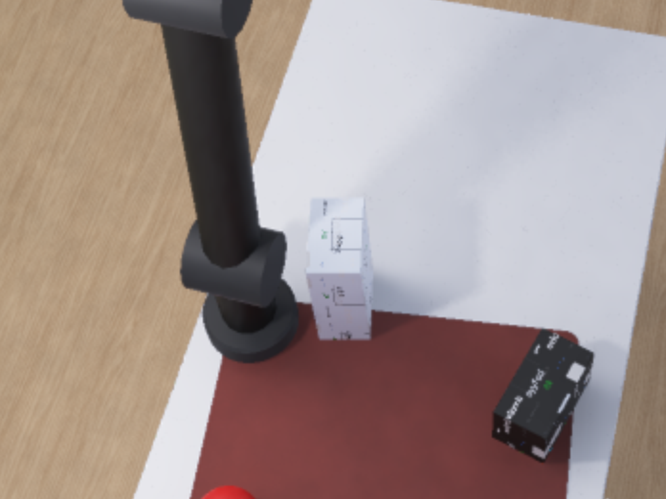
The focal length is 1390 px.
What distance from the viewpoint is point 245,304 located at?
5.204ft

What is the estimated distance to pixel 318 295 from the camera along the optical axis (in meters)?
1.57

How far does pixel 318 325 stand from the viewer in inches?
64.67

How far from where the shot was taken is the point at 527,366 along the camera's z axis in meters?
1.55

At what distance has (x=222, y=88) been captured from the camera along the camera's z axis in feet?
4.28

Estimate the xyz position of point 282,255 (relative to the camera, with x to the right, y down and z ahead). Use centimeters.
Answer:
(-5.7, 0.6, 157.2)

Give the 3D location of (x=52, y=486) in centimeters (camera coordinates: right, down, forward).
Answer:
(-45.4, 38.4, 229.3)

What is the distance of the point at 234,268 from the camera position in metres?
1.52

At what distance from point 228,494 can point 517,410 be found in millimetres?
328

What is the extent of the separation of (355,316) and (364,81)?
0.39m

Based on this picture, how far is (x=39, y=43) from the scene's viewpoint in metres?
2.76

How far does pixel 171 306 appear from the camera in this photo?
2.44m

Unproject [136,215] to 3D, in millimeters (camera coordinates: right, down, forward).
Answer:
(-356, -63, 2538)

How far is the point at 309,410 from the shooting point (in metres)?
1.63
